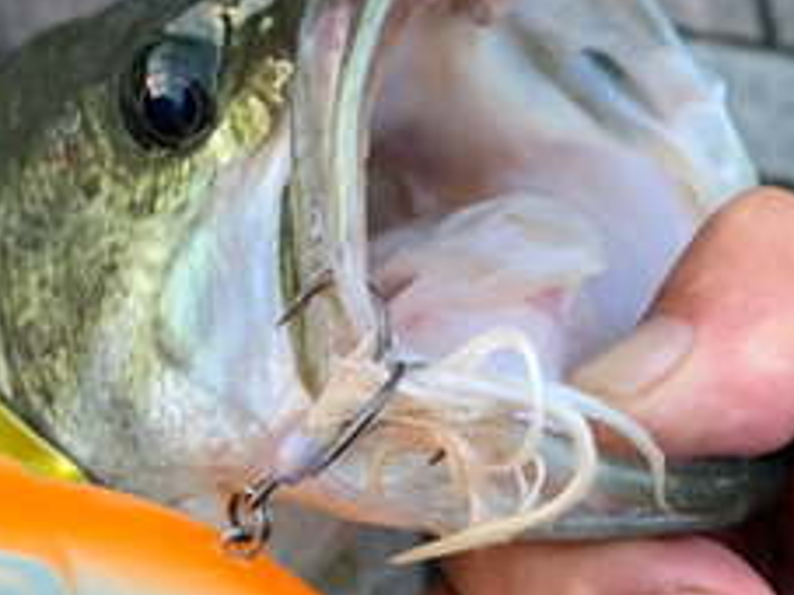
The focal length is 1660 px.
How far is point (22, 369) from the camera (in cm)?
25.5
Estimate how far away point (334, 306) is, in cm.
18.7
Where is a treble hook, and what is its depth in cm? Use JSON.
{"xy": [257, 498], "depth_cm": 19.9}
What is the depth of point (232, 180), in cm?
21.3
